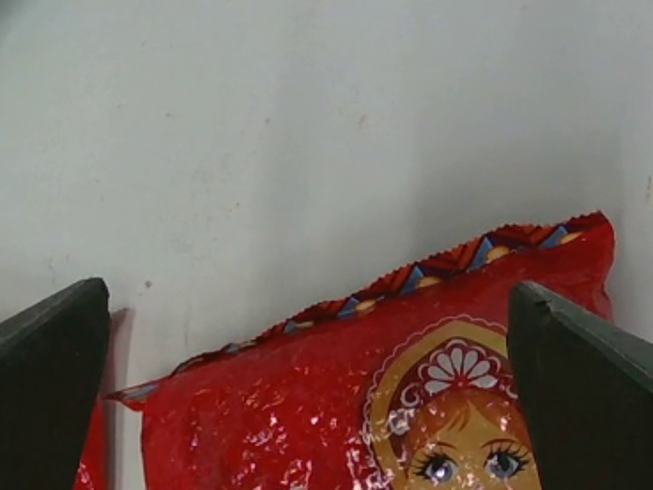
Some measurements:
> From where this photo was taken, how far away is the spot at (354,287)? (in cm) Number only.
29.4
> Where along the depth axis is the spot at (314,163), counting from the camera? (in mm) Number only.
311
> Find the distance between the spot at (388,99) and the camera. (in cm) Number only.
29.9
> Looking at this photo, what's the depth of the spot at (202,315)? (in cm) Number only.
32.5
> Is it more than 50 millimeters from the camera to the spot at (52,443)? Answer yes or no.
yes
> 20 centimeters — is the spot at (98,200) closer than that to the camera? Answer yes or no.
no
